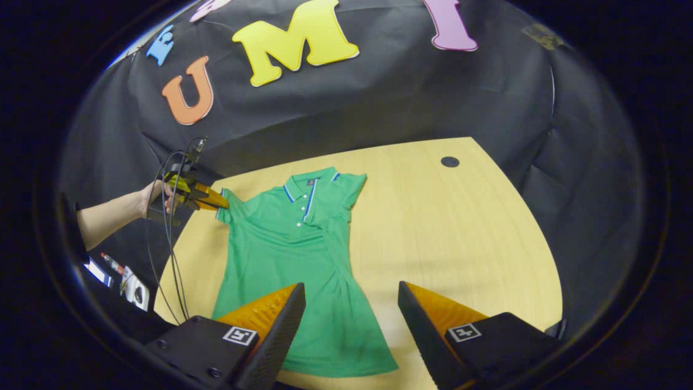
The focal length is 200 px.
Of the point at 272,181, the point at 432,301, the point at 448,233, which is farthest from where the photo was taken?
the point at 272,181

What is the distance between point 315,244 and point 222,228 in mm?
341

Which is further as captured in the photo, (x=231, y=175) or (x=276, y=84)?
(x=231, y=175)

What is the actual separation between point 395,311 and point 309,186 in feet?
1.413

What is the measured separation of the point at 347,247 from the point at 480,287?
26.4 centimetres

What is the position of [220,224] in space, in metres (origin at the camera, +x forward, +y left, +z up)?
(0.528, 0.401, -0.101)

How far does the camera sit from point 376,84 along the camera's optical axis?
46.1 cm

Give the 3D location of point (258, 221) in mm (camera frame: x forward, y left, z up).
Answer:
(496, 243, -81)

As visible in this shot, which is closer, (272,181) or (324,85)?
(324,85)

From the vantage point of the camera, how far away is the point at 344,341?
22.3 cm

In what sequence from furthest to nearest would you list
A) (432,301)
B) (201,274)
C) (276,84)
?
(276,84)
(201,274)
(432,301)

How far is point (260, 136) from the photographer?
0.615 m

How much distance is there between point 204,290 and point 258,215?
0.291m

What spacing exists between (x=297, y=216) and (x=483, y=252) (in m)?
0.422

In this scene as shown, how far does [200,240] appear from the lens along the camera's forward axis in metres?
0.489

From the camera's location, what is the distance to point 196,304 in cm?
30.1

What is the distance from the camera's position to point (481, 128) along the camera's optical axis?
515 mm

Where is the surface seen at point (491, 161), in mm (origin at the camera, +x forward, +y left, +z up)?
(455, -426, 118)

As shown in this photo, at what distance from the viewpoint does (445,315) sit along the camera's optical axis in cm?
8.1

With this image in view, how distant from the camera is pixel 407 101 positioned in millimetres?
497

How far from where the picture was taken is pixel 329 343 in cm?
22.3

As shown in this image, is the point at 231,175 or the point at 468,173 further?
the point at 231,175

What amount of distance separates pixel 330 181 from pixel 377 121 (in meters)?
0.259
